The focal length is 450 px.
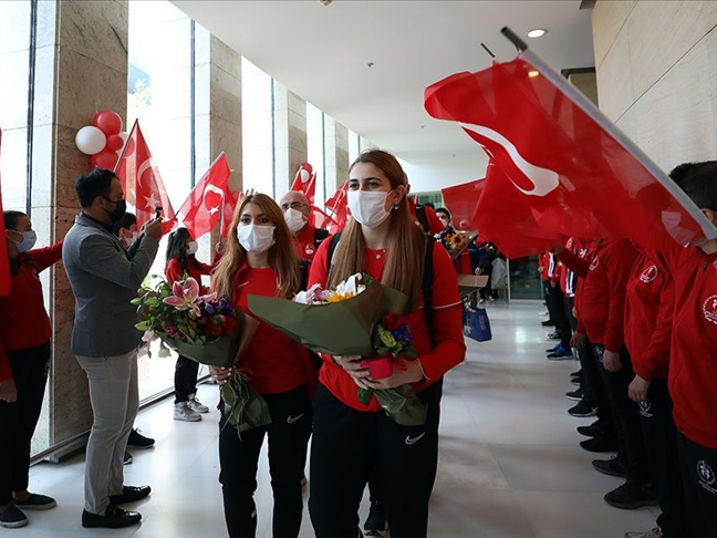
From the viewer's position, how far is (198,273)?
12.2 feet

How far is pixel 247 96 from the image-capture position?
8006mm

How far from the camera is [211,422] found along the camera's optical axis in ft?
13.2

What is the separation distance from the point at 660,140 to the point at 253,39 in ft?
14.4

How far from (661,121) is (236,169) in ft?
15.5

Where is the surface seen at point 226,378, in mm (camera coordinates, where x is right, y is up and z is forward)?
(-520, -426, 1733)

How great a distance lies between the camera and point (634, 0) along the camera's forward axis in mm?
3697

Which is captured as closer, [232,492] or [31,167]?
[232,492]

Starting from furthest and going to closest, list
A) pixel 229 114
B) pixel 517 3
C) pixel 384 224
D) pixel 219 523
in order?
pixel 229 114, pixel 517 3, pixel 219 523, pixel 384 224

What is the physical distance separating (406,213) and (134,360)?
1.94 meters

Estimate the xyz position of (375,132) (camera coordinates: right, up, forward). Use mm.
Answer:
(377, 3262, 10898)

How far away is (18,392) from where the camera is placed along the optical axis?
2.45 metres

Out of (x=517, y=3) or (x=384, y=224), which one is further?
(x=517, y=3)

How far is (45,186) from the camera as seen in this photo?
3268 millimetres

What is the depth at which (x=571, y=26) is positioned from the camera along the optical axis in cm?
561

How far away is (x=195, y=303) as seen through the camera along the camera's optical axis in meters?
1.61

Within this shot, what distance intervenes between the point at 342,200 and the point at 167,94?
2746mm

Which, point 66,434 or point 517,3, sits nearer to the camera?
point 66,434

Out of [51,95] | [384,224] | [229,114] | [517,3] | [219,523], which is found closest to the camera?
[384,224]

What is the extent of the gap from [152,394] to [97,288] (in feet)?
9.17

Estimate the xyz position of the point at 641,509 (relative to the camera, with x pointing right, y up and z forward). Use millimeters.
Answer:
(1563, -1341, 2682)

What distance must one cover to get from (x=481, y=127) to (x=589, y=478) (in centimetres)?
273

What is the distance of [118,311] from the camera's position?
7.64ft
